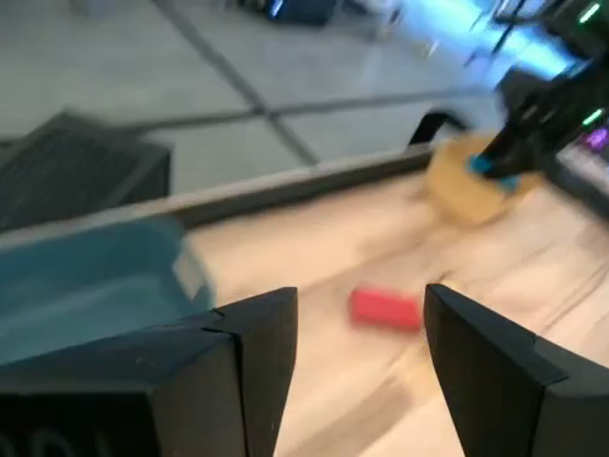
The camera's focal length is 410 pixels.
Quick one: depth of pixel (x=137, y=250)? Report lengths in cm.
30.5 centimetres
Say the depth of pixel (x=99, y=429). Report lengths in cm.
3.7 centimetres
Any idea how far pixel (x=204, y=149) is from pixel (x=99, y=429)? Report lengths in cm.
189.1 centimetres
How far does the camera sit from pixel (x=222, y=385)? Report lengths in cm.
5.6 centimetres
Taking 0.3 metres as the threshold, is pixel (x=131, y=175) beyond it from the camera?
yes
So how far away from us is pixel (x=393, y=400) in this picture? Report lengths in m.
0.303 metres
